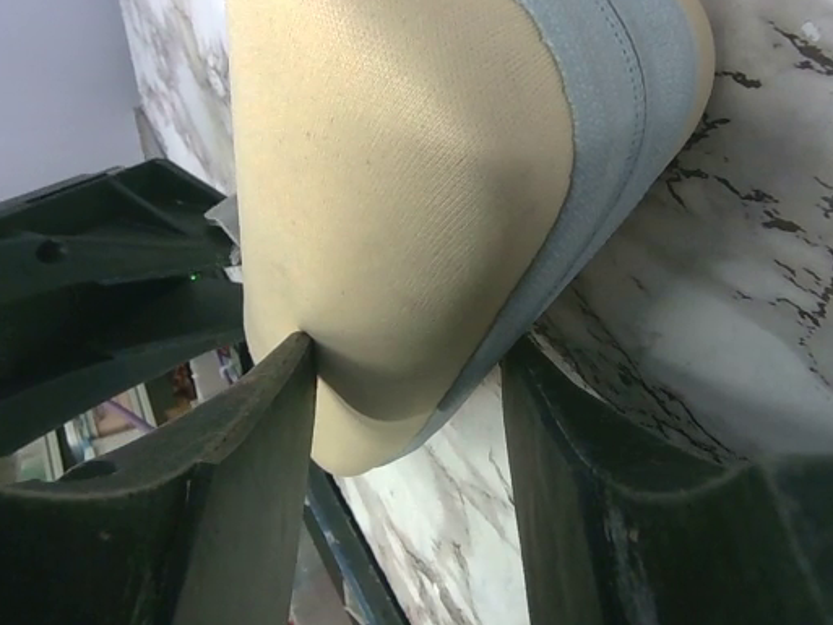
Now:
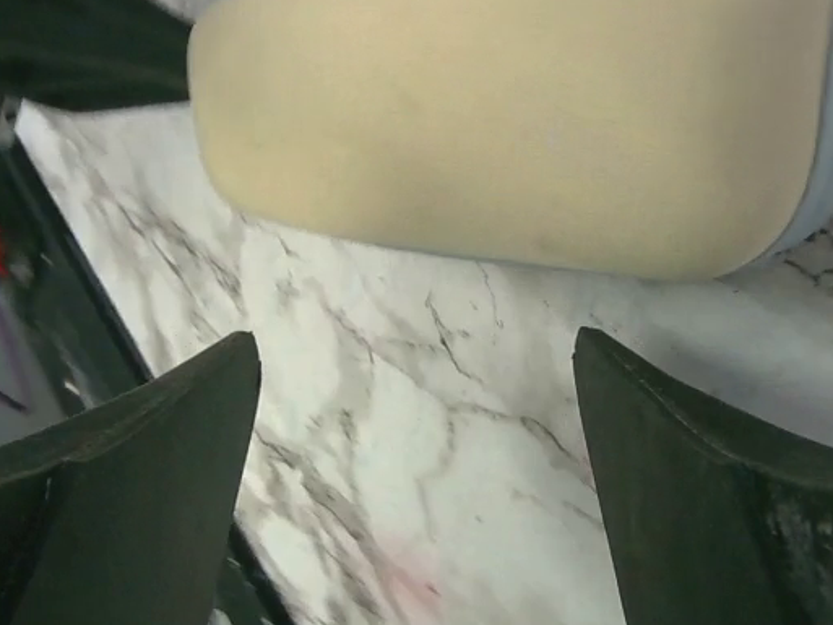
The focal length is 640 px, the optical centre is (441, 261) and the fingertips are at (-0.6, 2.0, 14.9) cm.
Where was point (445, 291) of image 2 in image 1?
[499, 449]
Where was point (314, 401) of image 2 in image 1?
[432, 527]
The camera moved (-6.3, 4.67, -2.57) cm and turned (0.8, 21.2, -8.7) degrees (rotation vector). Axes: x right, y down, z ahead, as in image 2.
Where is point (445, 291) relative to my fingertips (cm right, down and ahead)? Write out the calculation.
Same point in image 1: (499, 449)
Lens distortion: small
Without the rotation = (499, 449) rotated by (-0.8, -21.2, 8.7) degrees = (226, 456)
Disparity in x = 226 - 445 = -219 px
Pixels from centre = 226 - 441 = -215 px
Depth = (focal length * move right - pixels from centre * move ahead) / disparity = (640 * (-6.3) - (-215) * (-2.57)) / (-219) = (-4032 - 552.55) / (-219) = -4584.55 / (-219) = 20.9 cm
Right of the camera = (x - centre x) * depth / focal length = (445 - 441) * 20.9 / 640 = 0.1 cm
Down from the camera = (y - centre y) * depth / focal length = (291 - 261) * 20.9 / 640 = 1.0 cm
From the fingertips = (right, down, depth) - fingertips = (0.1, 1.0, 20.9) - (-0.6, 2.0, 14.9) = (0.7, -1.0, 6.0) cm
Between the fingers? no
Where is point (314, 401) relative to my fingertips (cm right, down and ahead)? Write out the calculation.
Same point in image 1: (432, 527)
Lens distortion: small
Without the rotation = (432, 527) rotated by (-0.8, -21.2, 8.7) degrees = (135, 538)
Disparity in x = 135 - 314 = -179 px
Pixels from centre = 135 - 441 = -306 px
Depth = (focal length * move right - pixels from centre * move ahead) / disparity = (640 * (-6.3) - (-306) * (-2.57)) / (-179) = (-4032 - 786.42) / (-179) = -4818.42 / (-179) = 26.9 cm
Right of the camera = (x - centre x) * depth / focal length = (314 - 441) * 26.9 / 640 = -5.3 cm
Down from the camera = (y - centre y) * depth / focal length = (401 - 261) * 26.9 / 640 = 5.9 cm
From the fingertips = (right, down, depth) - fingertips = (-5.3, 5.9, 26.9) - (-0.6, 2.0, 14.9) = (-4.7, 3.9, 12.0) cm
Between the fingers? no
